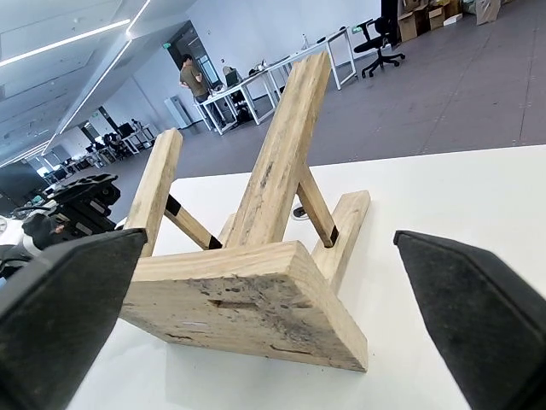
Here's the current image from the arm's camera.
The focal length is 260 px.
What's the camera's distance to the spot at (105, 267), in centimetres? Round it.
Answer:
7
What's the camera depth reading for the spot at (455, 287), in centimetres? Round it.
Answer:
7
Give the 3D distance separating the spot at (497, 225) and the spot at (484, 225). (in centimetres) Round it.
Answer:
1
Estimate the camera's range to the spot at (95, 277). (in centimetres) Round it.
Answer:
7
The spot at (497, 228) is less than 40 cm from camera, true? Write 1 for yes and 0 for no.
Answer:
1
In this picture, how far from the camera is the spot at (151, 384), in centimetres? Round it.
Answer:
27
